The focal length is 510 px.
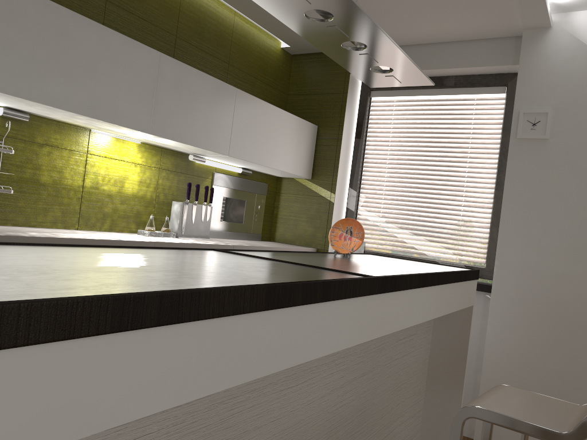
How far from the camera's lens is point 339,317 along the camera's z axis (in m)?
1.35

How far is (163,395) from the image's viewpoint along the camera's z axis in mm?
820

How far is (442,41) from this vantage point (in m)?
3.59

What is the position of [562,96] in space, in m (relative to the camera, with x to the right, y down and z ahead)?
(1.64, -0.75, 3.10)

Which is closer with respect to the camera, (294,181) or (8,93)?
(8,93)

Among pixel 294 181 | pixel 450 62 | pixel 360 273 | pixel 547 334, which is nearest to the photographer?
pixel 360 273

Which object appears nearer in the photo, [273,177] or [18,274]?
[18,274]

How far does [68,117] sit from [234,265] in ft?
4.85

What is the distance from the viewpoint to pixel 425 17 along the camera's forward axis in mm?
3237

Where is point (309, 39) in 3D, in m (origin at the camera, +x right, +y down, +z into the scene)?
(0.06, -0.71, 1.98)

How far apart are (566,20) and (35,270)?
3348mm

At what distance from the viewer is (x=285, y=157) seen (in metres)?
3.74

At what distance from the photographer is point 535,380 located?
3072 mm

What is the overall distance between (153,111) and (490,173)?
2323mm

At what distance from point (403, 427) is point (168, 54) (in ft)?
8.29

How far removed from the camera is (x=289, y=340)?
44.9 inches

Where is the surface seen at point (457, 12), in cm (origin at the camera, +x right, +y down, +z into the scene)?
(100, -127, 311)

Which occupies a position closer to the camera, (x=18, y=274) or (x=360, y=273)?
(x=18, y=274)

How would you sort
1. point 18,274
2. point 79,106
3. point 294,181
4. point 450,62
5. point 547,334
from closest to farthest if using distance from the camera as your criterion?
point 18,274
point 79,106
point 547,334
point 450,62
point 294,181

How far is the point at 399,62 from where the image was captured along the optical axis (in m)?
2.13

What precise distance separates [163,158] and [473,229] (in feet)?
7.19

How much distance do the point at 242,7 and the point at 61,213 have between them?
1.83m

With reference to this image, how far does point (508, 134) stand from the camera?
350cm
